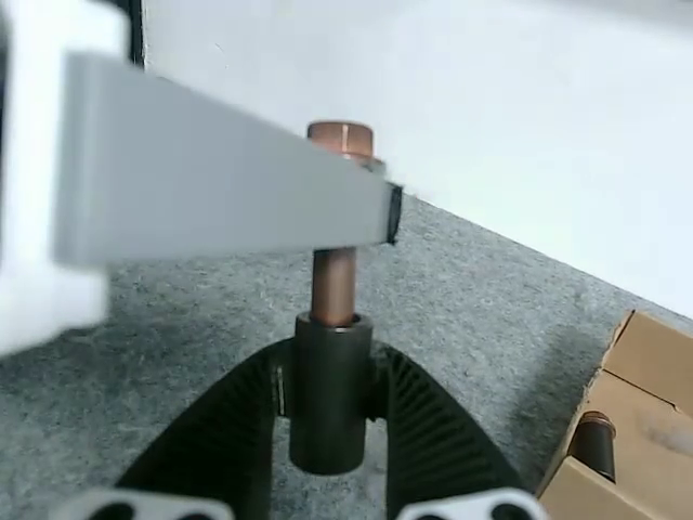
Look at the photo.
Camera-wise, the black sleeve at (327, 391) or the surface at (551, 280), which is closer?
the black sleeve at (327, 391)
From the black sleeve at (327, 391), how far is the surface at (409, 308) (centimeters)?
24.5 centimeters
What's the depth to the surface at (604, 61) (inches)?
15.2 inches
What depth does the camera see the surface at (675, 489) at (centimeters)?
26.3 centimeters
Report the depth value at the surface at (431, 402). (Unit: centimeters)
10.3 centimeters
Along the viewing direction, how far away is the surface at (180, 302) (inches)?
12.3 inches
